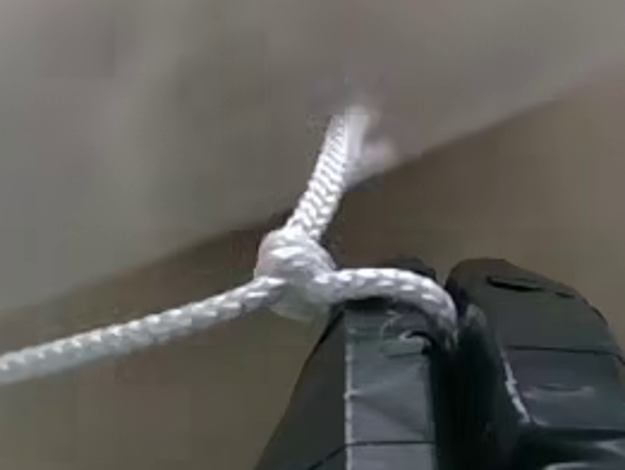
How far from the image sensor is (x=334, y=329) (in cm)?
7.9

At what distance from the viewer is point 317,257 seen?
0.092 meters

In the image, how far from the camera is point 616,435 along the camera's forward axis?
64mm

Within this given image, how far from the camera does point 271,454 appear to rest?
6.7 cm
